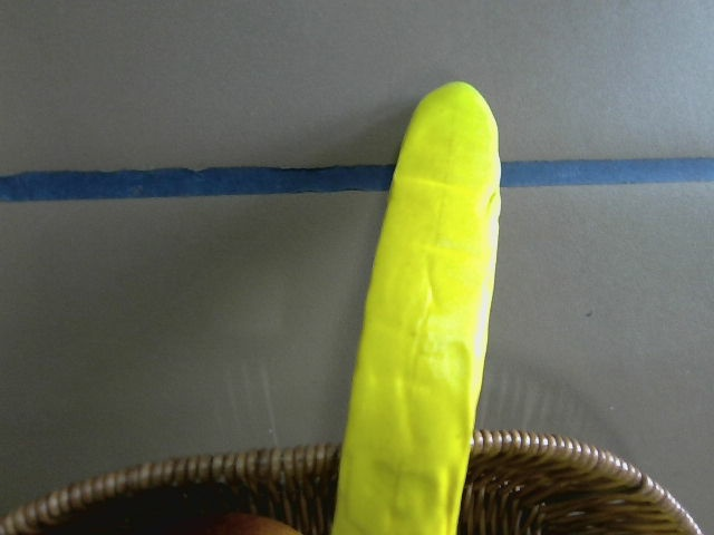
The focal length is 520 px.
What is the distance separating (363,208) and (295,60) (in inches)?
2.33

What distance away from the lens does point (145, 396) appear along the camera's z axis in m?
0.19

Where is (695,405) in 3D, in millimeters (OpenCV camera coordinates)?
(155, 64, 236)

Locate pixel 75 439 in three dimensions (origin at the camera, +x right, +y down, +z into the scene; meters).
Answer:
(-0.103, 0.064, 0.188)

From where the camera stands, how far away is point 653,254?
0.22m

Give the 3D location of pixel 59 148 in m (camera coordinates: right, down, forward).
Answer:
(-0.102, -0.040, 0.176)

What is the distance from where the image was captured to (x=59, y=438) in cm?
18.7

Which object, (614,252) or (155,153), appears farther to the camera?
(614,252)

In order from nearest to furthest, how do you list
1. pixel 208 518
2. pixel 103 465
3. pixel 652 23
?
pixel 208 518
pixel 103 465
pixel 652 23

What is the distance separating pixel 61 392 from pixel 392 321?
12.9cm

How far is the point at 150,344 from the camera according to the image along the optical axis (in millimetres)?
189

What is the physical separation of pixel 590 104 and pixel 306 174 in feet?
0.39

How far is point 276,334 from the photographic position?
0.20 meters

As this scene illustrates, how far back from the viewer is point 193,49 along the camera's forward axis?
0.592 ft

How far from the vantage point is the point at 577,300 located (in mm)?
219

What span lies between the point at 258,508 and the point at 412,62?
6.56 inches

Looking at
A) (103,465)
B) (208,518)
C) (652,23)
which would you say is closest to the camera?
(208,518)

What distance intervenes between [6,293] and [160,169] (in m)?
0.07

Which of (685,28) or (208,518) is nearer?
(208,518)

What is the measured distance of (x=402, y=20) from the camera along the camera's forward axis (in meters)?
0.19

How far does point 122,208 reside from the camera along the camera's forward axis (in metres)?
0.18

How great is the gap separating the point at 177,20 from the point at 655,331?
0.755 feet
